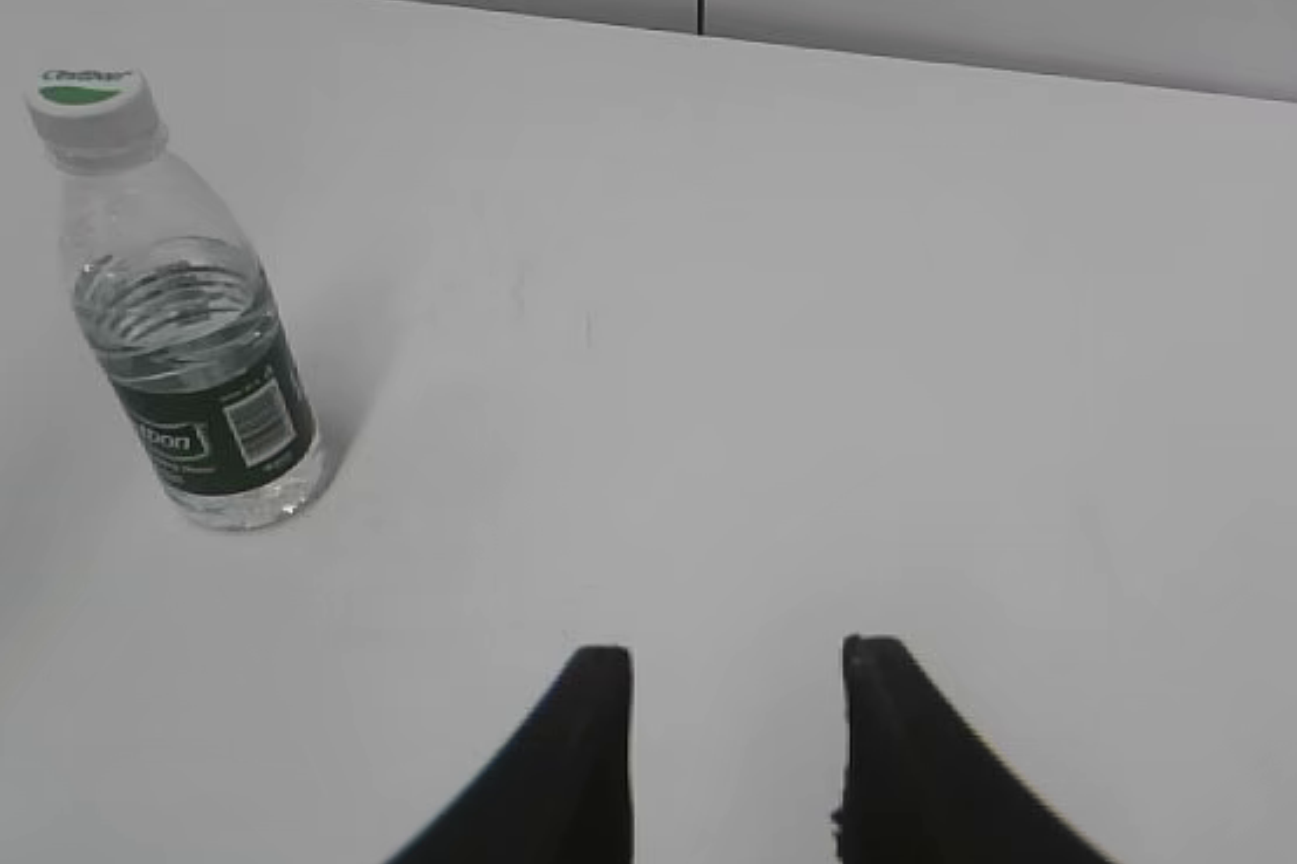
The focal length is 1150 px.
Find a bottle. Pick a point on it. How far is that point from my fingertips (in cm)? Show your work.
Where the fingertips would meet: pixel (743, 733), depth ≈ 12.1 cm
Bottle: pixel (200, 373), depth ≈ 36.5 cm
Forward = object depth − fingertip depth = 36.5 − 12.1 = 24.4 cm
Right of the fingertips ≈ -17.4 cm
Down from the fingertips ≈ -6.3 cm
Distance = √(forward² + right² + down²) = √(24.4² + (-17.4)² + (-6.3)²) = 30.6 cm
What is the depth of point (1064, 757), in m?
0.391
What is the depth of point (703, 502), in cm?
45.3
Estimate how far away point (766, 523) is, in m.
0.449
